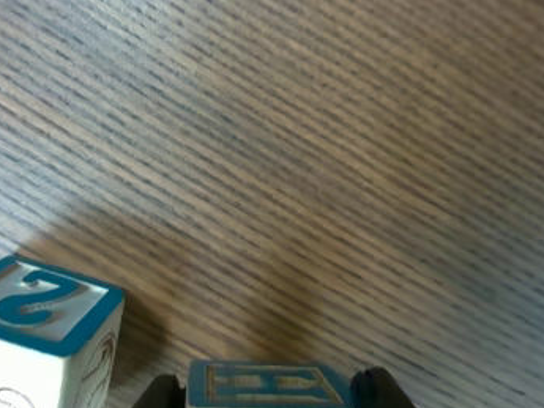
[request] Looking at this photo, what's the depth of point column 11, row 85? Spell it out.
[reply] Eleven centimetres
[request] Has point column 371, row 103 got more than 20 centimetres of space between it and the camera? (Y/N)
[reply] N
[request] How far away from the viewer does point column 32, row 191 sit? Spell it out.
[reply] Eleven centimetres
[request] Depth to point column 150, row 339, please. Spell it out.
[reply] Twelve centimetres
